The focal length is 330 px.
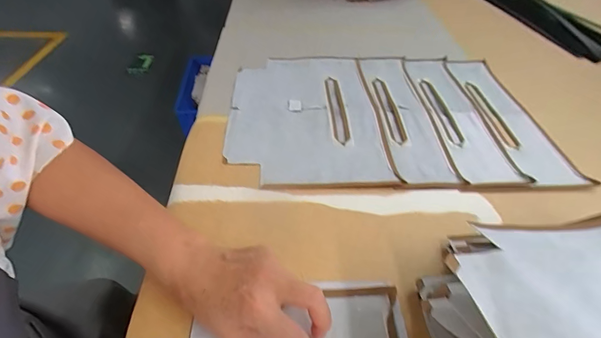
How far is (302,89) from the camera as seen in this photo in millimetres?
574

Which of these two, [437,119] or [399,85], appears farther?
[399,85]

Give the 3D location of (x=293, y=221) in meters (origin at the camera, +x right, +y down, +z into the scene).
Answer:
(-0.008, 0.061, 0.391)

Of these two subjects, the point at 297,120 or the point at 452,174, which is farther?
the point at 297,120

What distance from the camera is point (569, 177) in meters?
0.445

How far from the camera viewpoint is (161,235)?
1.003 feet

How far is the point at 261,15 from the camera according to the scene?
43.09 inches

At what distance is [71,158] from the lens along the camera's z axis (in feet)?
1.048

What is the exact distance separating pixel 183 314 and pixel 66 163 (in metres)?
0.180

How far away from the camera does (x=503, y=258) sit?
257mm

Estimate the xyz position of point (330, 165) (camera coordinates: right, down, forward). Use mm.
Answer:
(41, -5, 454)

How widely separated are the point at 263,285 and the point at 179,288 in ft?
0.247

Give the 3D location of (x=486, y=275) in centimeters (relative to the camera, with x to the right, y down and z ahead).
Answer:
(13.7, 7.8, 24.3)

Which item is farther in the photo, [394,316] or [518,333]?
[394,316]

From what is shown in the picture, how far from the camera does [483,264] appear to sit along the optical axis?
0.828ft

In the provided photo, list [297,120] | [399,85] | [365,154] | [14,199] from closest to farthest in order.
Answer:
1. [14,199]
2. [365,154]
3. [297,120]
4. [399,85]

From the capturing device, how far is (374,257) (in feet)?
1.185

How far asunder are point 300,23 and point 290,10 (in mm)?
52

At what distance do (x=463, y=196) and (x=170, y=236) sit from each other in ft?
1.167

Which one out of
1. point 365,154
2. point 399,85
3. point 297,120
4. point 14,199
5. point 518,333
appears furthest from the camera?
point 399,85

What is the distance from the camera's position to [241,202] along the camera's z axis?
0.403m

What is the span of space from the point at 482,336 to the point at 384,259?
146 millimetres

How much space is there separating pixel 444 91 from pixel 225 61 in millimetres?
889
